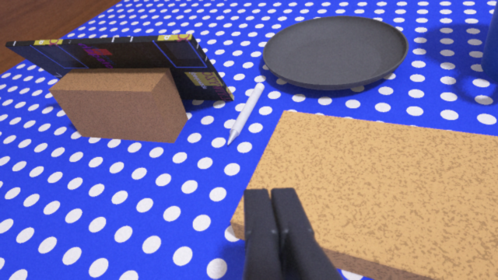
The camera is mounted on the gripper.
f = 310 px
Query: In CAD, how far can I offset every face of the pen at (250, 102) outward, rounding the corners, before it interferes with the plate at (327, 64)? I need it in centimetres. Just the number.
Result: 1.5
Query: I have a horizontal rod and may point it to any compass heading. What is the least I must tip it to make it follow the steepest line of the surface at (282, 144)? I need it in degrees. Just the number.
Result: 0
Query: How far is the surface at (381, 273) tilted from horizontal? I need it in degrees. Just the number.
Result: 90
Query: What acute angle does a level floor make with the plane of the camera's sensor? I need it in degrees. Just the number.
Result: 47
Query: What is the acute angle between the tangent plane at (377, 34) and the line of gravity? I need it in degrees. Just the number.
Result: 56
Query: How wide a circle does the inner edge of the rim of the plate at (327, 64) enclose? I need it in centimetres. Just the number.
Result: 14.0
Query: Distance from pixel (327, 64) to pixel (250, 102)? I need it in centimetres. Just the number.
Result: 10.0
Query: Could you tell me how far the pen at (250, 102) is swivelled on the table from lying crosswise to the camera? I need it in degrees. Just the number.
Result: 70
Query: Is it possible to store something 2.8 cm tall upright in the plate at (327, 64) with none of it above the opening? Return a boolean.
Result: False
